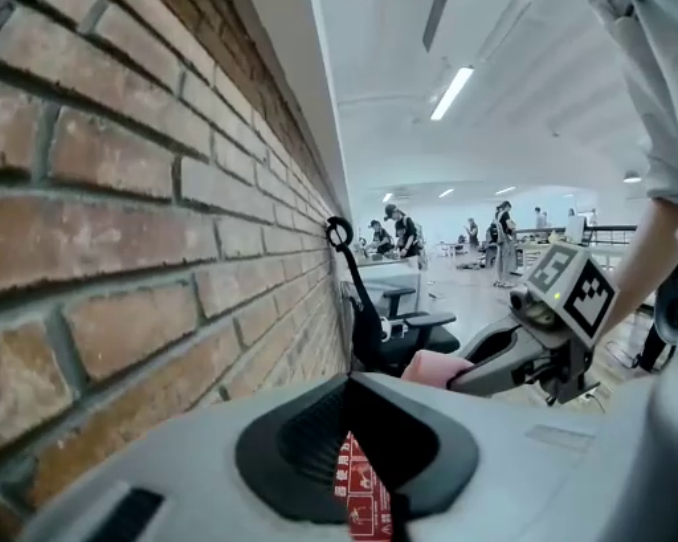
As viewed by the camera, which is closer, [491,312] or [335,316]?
[335,316]

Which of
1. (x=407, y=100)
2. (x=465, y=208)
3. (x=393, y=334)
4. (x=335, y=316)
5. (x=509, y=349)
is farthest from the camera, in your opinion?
(x=465, y=208)

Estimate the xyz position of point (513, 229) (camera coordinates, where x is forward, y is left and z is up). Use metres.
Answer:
(2.744, -2.956, 0.720)

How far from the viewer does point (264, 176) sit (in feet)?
1.182

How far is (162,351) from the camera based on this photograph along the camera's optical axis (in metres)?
0.121

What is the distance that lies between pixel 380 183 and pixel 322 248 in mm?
3303

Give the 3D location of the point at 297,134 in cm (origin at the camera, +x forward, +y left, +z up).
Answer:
(64.3, 15.1, 49.6)

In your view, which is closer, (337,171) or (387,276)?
(337,171)

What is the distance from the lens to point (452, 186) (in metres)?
3.806

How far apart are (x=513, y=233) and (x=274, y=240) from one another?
393.1 cm

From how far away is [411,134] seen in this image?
3124mm

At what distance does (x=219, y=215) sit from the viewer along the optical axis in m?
0.219

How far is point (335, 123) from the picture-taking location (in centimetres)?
61.5

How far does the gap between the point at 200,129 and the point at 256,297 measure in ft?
0.775

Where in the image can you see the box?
(364, 500)

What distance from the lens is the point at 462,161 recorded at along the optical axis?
3219mm

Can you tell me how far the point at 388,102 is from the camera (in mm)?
2254

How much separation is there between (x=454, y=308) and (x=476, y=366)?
2892 millimetres
